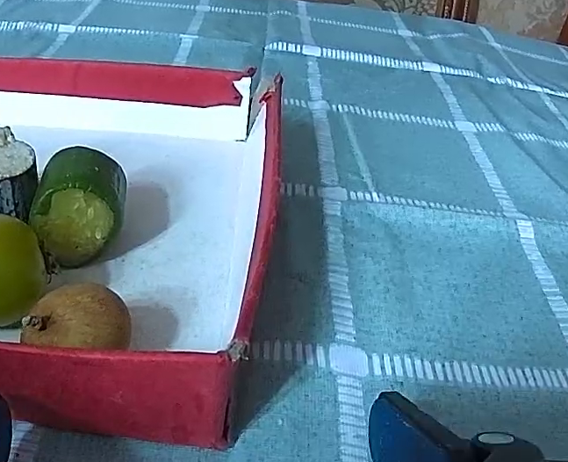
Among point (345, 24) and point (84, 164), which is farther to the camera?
point (345, 24)

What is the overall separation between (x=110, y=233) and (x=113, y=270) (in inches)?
0.53

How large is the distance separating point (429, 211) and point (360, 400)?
12.0 cm

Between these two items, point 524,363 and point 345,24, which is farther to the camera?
point 345,24

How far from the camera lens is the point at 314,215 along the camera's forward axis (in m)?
0.274

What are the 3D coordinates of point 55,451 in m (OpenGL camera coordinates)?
(-0.058, -0.057, -0.156)

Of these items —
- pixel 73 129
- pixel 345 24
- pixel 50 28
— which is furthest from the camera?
pixel 345 24

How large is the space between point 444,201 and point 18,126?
209 millimetres

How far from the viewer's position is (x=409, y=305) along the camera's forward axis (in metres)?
0.232

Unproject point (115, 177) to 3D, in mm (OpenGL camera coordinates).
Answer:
(-59, 19, -224)

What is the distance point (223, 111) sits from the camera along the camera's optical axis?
31.0 centimetres

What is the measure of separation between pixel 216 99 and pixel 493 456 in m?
0.248

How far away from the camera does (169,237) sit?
24.2 centimetres

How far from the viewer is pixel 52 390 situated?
150 millimetres

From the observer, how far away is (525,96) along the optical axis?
1.498 feet

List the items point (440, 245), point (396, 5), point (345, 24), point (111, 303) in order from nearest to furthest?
1. point (111, 303)
2. point (440, 245)
3. point (345, 24)
4. point (396, 5)

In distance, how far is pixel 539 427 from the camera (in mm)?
188

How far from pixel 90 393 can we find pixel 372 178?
19.4cm

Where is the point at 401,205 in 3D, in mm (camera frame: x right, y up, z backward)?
(52, 11, -288)

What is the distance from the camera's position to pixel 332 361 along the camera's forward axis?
0.663 ft

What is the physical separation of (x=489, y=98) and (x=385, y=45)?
110 millimetres

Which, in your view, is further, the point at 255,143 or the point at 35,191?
the point at 255,143

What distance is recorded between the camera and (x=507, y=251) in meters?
0.272
